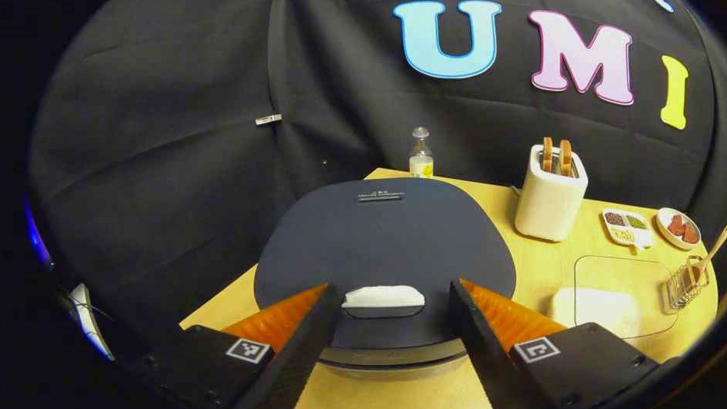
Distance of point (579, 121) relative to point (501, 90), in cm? 27.1 cm
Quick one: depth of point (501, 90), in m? 0.552 m
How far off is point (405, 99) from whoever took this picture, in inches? 27.6 in
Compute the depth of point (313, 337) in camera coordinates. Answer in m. 0.101 m
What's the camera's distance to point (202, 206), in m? 0.689 m
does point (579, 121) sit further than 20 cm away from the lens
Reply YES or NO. YES
